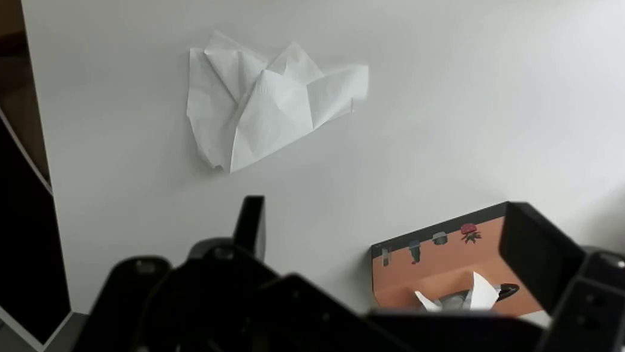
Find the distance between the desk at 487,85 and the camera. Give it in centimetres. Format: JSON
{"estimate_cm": 63.5}
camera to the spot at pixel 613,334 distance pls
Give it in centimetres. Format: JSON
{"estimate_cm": 8.4}
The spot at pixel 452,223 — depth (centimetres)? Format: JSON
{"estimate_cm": 72.9}
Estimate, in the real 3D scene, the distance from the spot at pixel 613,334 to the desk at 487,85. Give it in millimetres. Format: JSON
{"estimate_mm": 606}
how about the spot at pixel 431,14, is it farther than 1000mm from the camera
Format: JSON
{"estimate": false}
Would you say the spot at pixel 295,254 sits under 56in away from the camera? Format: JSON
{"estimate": true}
